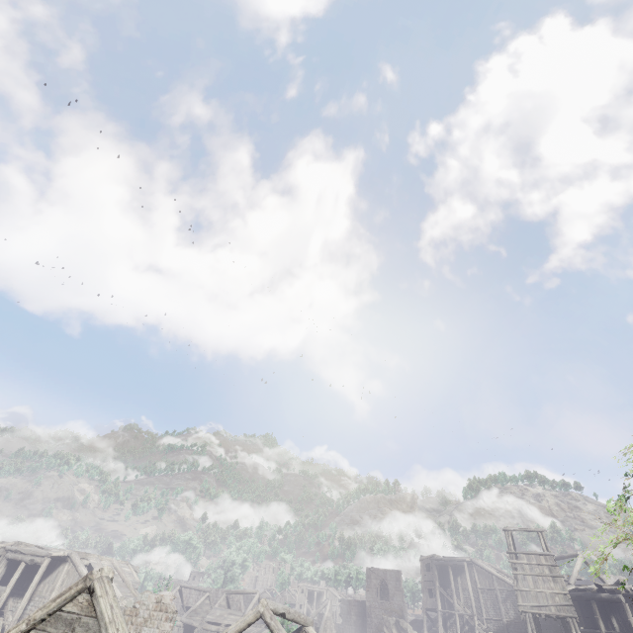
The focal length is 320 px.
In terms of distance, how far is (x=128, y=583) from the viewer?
2975cm

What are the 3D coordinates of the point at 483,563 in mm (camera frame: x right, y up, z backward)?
(23580, -34915, -44781)

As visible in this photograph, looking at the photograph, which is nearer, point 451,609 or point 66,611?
point 66,611

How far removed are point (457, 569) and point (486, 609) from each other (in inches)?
196

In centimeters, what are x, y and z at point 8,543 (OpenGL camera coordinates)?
(-2756, -2031, -2831)

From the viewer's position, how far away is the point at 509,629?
37.6 m

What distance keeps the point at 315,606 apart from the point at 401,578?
32638 mm

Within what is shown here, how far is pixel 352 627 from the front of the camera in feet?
174

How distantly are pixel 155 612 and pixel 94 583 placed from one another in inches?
480

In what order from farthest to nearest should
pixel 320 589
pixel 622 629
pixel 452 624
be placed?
pixel 320 589, pixel 452 624, pixel 622 629

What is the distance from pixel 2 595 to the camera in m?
25.2

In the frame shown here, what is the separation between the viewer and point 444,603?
1684 inches

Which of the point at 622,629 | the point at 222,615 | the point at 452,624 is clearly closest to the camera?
the point at 622,629

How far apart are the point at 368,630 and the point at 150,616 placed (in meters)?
53.2

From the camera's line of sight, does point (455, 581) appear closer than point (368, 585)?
Yes

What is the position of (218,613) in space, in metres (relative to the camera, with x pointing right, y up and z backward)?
(-11.68, -35.27, -37.56)

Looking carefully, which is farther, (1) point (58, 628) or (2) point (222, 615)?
(2) point (222, 615)

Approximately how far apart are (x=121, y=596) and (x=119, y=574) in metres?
3.92

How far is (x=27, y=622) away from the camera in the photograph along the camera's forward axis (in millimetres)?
7285

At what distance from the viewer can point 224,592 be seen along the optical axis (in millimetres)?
41562

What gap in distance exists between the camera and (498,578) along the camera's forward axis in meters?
40.9

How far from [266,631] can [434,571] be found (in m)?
24.4

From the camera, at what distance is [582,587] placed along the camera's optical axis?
28562 mm
